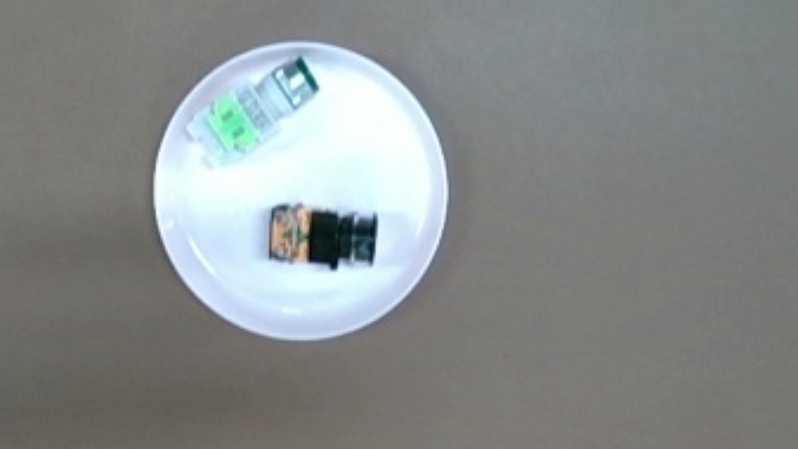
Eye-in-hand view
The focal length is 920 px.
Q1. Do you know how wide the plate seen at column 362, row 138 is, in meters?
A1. 0.187m.

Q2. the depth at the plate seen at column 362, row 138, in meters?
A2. 0.580m.

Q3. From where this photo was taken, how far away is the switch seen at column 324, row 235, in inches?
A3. 22.6in.

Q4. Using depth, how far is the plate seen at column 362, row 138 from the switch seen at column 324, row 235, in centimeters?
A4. 6.7cm.

